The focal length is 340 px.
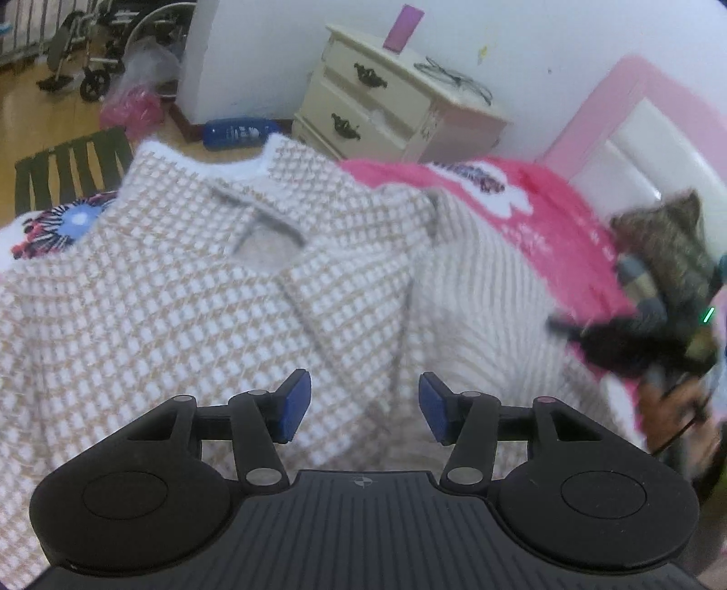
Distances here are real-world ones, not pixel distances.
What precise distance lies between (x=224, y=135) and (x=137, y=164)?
1.00 metres

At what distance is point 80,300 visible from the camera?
0.507 feet

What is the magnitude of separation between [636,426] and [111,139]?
1.09 m

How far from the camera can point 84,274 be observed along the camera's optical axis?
0.531 ft

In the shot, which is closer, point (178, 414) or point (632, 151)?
point (178, 414)

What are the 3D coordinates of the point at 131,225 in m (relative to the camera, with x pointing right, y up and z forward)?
(-0.157, 0.055, 0.189)

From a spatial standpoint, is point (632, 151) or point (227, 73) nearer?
point (632, 151)

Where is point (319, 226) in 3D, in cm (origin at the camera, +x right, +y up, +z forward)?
(-3.4, 6.1, 25.7)

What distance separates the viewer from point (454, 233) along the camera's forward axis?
11.57 inches

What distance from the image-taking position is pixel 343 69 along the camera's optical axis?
0.85 m

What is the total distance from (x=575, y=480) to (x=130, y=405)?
18.9 centimetres

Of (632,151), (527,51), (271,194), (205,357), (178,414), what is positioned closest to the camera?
(178,414)

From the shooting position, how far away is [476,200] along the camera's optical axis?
1.531 feet

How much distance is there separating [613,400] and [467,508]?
449 mm

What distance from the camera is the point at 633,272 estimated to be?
0.56 meters

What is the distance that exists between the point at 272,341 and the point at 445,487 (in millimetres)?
159

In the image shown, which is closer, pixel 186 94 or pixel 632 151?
pixel 632 151

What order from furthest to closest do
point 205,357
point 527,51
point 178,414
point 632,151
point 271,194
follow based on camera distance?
1. point 527,51
2. point 632,151
3. point 271,194
4. point 205,357
5. point 178,414

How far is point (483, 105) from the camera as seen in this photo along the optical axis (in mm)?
799

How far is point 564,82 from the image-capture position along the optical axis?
74.5 centimetres

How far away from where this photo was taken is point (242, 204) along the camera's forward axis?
24.8 centimetres

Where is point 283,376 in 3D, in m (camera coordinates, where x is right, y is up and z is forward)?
(-0.046, -0.041, 0.193)
